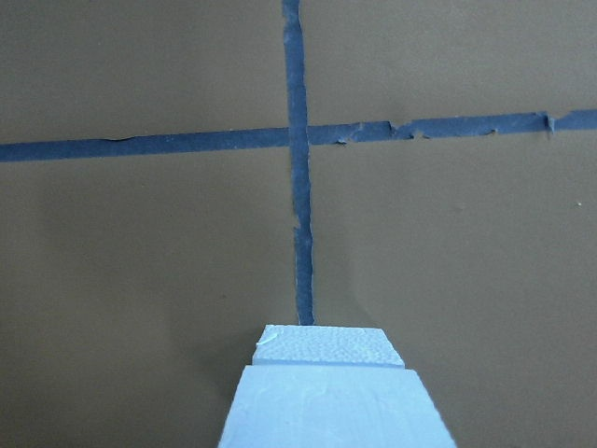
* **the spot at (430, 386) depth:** 22 cm
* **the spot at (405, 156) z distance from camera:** 22 cm
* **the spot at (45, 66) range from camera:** 23 cm
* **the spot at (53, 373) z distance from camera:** 23 cm
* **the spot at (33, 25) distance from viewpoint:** 23 cm
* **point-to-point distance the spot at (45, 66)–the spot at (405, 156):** 20 cm
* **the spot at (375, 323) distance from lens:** 22 cm
